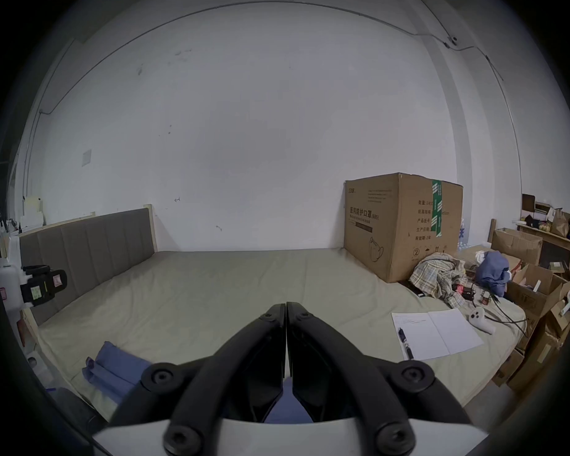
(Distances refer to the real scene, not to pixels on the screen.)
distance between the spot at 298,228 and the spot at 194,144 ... 1.01 m.
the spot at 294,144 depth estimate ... 1.14 m.
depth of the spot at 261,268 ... 0.91 m.
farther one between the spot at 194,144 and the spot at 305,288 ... The spot at 194,144.
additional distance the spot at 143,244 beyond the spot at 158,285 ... 0.35 m.
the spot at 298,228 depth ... 1.25 m.
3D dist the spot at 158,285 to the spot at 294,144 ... 1.18 m.
